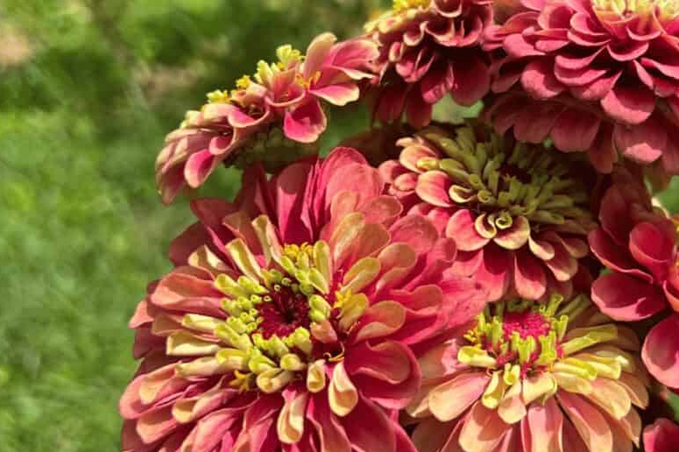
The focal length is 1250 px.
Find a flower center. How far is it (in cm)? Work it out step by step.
Position in the image: (507, 179)
Edge pixels: (425, 136), (588, 211)
Apparent size = √((588 - 425)² + (211 - 136)²) = 179 px
Actual size ≈ 4.1 cm
Distance from the camera = focal length × actual size / apparent size = 1250 × 4.1 / 179 = 28.6 cm
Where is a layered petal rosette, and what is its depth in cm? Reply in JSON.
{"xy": [292, 361], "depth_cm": 25.9}
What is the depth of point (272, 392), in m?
0.26
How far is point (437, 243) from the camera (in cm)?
26.2
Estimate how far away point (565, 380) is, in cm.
26.4
